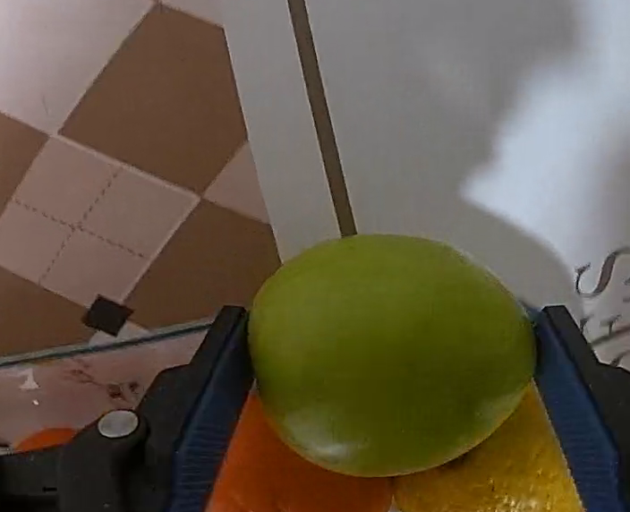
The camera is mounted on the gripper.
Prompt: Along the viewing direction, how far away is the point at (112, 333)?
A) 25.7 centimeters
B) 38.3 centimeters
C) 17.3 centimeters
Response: C)

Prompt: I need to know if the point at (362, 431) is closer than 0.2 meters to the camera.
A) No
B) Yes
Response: B)

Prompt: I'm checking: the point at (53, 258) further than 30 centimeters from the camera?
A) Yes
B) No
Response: B)

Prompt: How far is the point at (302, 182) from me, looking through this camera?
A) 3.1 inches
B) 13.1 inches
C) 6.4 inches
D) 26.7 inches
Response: C)

